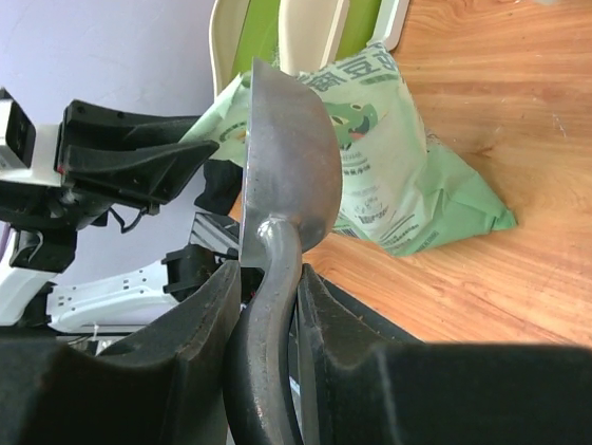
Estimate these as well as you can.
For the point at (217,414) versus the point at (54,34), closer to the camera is the point at (217,414).
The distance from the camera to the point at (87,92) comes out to 76.9 cm.
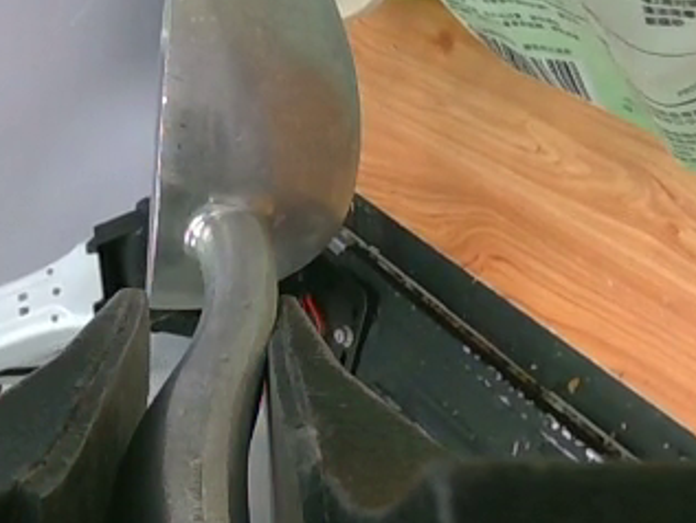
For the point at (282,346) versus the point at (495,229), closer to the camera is the point at (282,346).
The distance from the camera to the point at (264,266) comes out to 13.8 cm.
